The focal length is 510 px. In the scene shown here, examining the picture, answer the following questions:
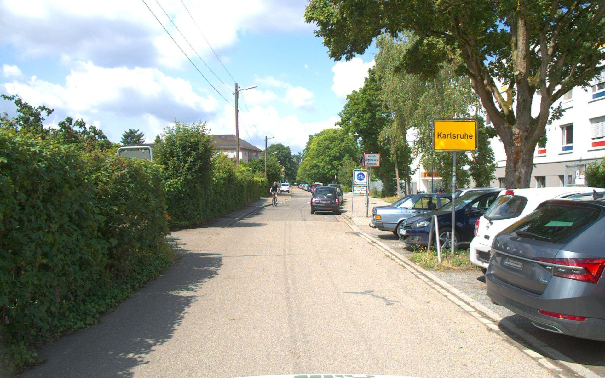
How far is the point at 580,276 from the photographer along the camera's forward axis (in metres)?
4.29

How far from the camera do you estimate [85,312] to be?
5.63m

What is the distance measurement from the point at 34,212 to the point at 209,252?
7.16 metres

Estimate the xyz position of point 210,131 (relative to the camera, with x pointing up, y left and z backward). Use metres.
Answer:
(1.86, 3.48, -18.20)

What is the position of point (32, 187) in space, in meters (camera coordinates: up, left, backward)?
(-0.02, 2.53, -4.70)

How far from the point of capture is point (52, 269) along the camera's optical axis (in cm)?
507

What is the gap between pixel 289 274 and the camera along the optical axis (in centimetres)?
904

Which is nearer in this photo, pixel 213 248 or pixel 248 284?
pixel 248 284

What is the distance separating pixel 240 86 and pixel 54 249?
2779cm

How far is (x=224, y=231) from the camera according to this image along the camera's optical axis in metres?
17.0

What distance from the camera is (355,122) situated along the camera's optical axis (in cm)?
4819

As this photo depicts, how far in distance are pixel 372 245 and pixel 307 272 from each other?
203 inches

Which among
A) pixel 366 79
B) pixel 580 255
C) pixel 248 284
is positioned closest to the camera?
pixel 580 255

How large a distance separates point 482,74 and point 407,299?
589 centimetres

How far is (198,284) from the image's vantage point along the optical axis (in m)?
7.90

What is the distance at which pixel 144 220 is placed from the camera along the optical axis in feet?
26.8

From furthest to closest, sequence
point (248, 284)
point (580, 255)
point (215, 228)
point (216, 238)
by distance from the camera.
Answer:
point (215, 228)
point (216, 238)
point (248, 284)
point (580, 255)

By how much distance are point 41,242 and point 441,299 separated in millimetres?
5175

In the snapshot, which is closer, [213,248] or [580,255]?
[580,255]

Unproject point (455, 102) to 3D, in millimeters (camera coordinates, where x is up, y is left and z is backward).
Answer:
(3645, -6749, -23230)

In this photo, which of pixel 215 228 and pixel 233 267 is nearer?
pixel 233 267

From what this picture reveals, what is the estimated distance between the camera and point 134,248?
7418 mm

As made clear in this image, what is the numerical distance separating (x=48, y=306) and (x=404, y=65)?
11.5m
